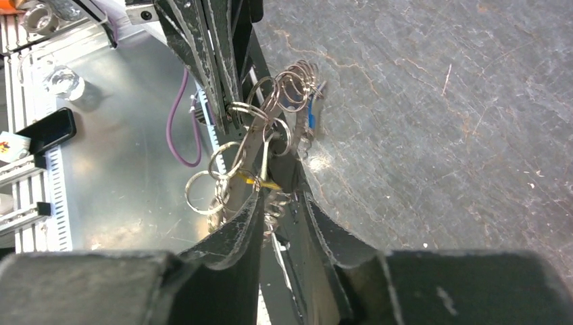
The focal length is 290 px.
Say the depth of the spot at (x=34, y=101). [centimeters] The depth of the spot at (x=34, y=101) is 68.8 centimeters.
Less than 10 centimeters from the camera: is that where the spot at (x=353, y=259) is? Yes.
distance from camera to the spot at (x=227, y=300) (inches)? The spot at (x=227, y=300) has a depth from the camera of 2.5 inches.
